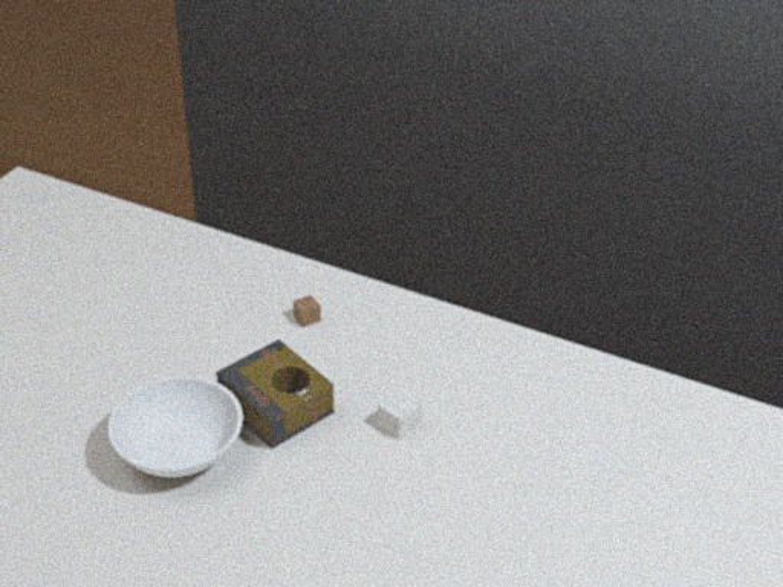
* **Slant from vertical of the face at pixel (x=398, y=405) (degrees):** 89
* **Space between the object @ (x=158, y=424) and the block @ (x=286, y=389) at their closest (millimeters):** 4
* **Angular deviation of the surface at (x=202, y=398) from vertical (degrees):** 33
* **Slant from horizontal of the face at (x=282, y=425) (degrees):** 90
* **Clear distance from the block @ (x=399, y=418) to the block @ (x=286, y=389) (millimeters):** 37
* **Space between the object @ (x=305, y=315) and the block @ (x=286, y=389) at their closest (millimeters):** 54
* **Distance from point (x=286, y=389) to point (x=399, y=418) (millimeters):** 104
